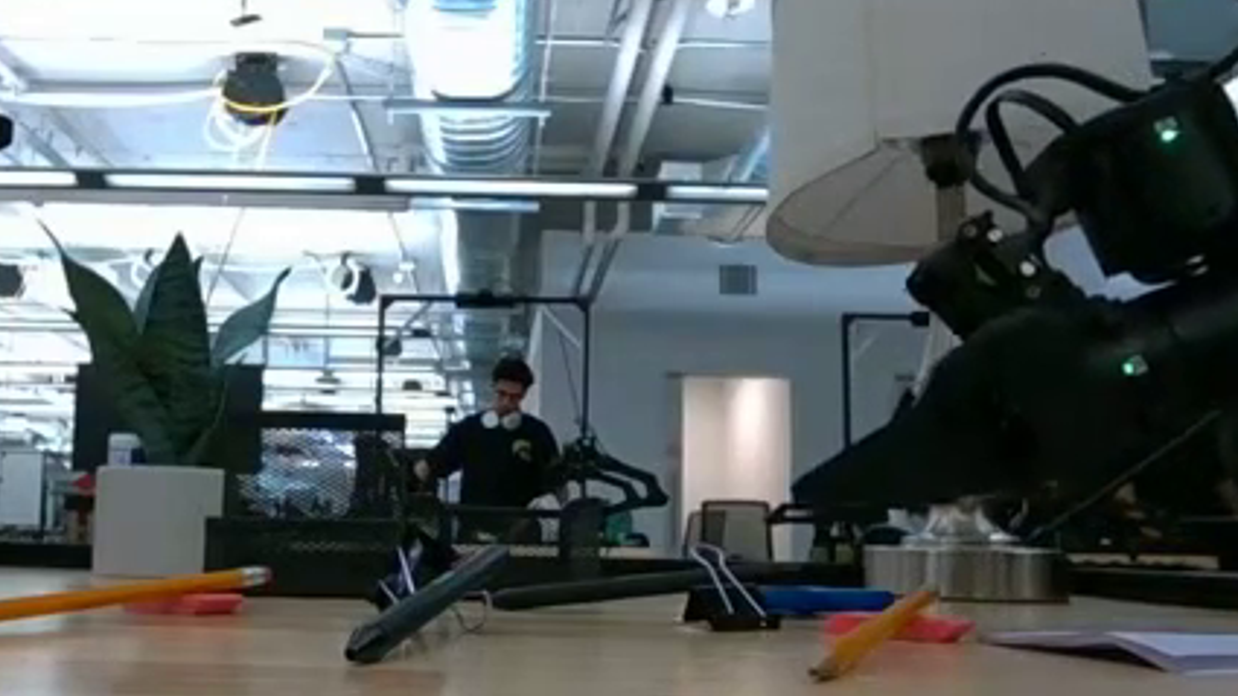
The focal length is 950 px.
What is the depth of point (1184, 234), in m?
0.38
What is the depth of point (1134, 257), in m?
0.41
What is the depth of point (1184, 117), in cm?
38.3
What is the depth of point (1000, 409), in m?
0.36
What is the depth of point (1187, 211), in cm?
37.8
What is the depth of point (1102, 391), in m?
0.32
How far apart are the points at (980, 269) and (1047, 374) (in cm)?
7.8
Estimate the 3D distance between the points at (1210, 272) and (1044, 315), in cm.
12.0
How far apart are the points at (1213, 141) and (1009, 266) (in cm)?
10.0
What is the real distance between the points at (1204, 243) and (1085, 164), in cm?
5.5
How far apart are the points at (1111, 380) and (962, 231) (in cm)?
8.2
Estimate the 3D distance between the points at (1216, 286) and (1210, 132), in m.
0.06
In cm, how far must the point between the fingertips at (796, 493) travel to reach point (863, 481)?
4.0
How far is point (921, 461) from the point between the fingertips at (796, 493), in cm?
5.9
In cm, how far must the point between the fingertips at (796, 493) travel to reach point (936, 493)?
6.4
